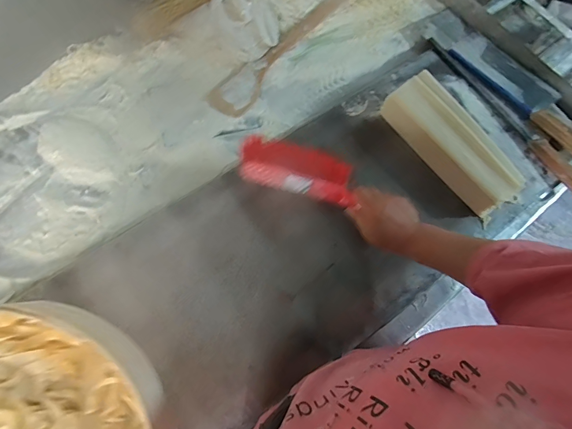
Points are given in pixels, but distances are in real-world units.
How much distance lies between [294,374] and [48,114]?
629 millimetres

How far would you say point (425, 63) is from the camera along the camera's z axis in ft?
2.305

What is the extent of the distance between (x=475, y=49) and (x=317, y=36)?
12.55 inches

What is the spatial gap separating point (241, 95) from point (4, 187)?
17.41 inches

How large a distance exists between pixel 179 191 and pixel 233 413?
36.0 cm

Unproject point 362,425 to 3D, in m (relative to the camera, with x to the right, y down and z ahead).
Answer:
(0.056, 0.153, 0.256)

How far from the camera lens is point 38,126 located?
0.636 metres

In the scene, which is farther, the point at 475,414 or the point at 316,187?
the point at 316,187

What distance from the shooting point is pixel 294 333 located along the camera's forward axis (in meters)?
0.543

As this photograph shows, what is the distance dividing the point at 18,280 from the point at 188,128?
370 mm

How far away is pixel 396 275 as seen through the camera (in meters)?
0.568

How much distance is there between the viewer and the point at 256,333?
53.9 cm

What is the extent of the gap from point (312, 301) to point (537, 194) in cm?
45.5

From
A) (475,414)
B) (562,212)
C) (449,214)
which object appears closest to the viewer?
(475,414)

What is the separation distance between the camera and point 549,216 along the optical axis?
1.416 metres

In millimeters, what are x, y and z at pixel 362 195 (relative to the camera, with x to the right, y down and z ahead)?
(116, -29, 528)

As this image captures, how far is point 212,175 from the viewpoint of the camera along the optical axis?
618 millimetres

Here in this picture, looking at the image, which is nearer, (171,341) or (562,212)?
(171,341)

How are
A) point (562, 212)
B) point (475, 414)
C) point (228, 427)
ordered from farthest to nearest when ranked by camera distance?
point (562, 212)
point (228, 427)
point (475, 414)

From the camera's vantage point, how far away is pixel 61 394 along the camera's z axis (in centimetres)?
33.8

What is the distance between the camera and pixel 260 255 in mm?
582

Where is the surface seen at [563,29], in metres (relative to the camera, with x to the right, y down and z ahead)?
(0.968, -0.645, 1.226)
